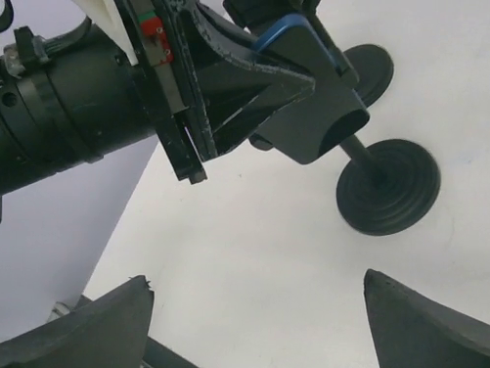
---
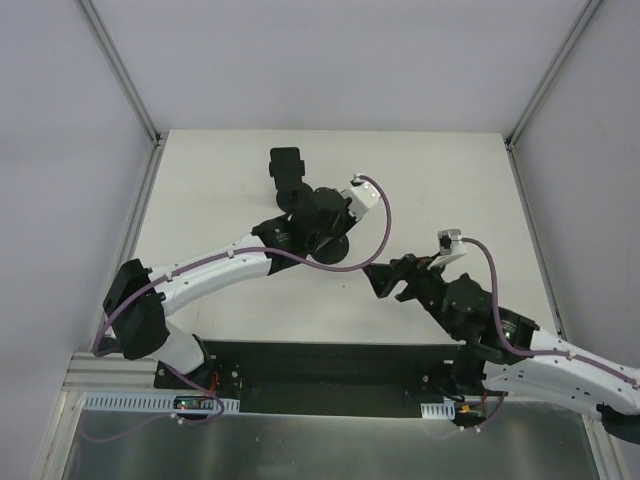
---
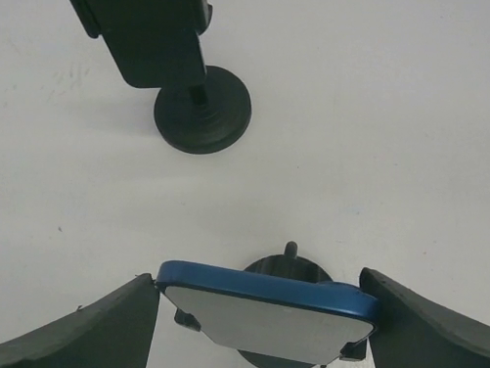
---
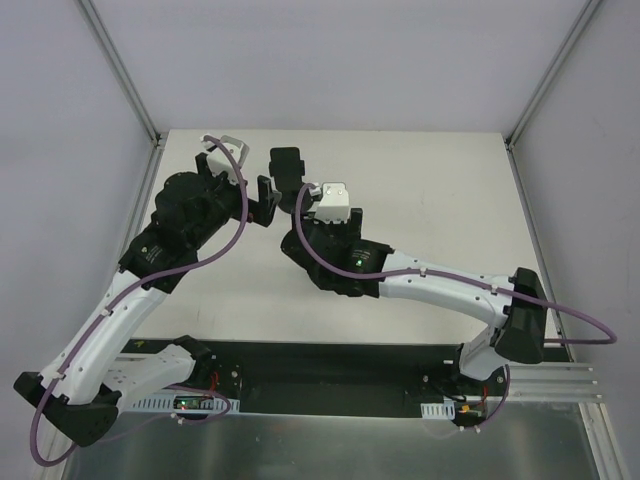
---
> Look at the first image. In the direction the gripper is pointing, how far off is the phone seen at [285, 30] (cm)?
around 13.6 centimeters
